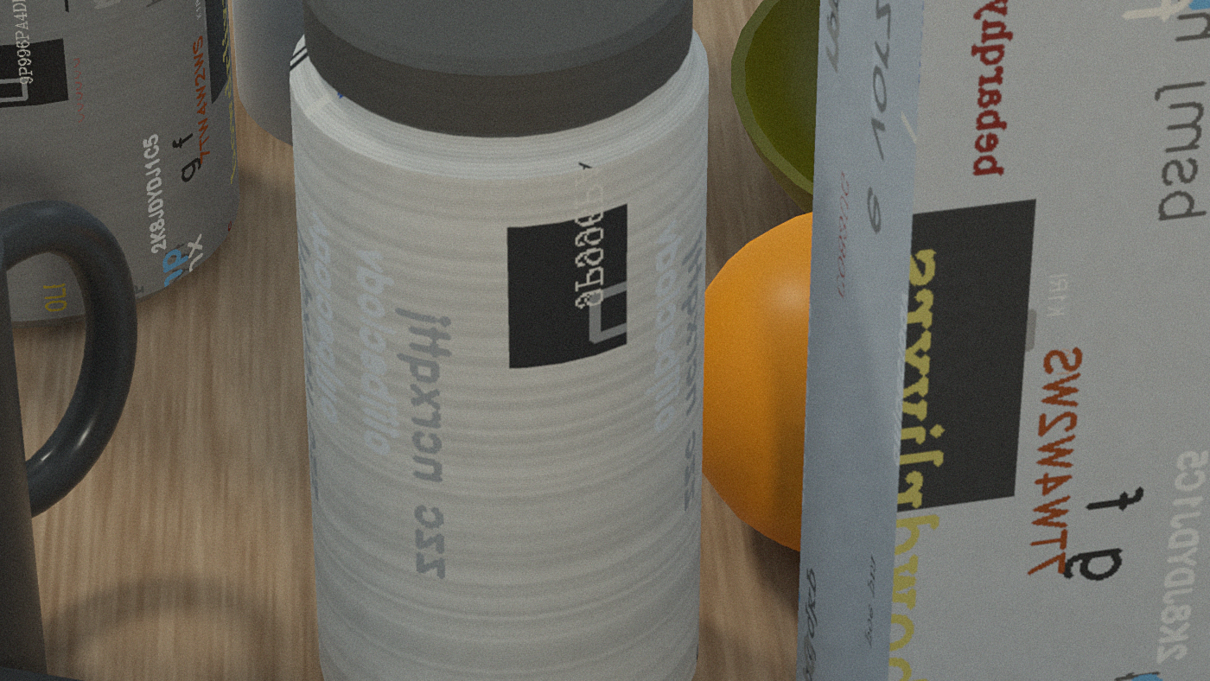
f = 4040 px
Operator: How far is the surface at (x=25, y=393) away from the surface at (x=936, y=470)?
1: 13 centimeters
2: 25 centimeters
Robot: 2
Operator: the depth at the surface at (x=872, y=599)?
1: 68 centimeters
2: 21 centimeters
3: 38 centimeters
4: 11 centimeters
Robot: 1
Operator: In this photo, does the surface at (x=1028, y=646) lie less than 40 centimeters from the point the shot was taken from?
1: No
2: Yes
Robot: 1
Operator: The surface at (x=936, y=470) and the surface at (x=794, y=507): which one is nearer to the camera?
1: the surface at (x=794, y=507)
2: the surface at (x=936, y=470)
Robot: 2
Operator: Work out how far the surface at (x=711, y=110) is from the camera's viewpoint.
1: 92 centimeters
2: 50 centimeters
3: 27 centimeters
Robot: 1
